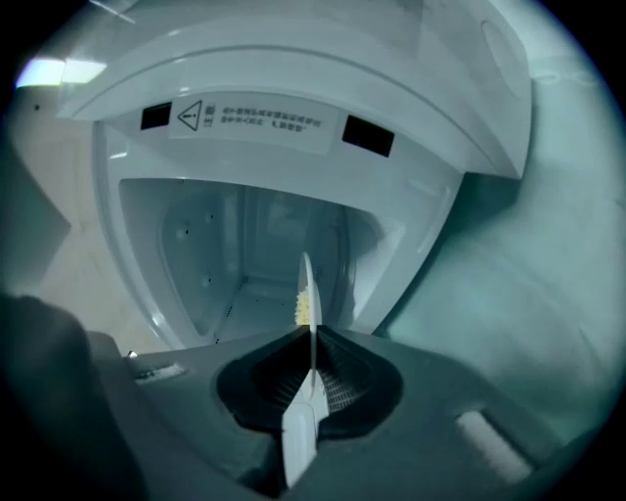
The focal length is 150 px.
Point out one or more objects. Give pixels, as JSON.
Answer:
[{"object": "plate", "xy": [305, 284]}]

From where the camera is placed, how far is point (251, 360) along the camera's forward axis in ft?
0.181

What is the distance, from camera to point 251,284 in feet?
1.193

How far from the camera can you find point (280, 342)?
2.91 inches

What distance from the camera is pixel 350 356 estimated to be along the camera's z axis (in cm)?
6.5

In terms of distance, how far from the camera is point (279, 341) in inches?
2.95

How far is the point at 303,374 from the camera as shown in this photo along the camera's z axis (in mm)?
88
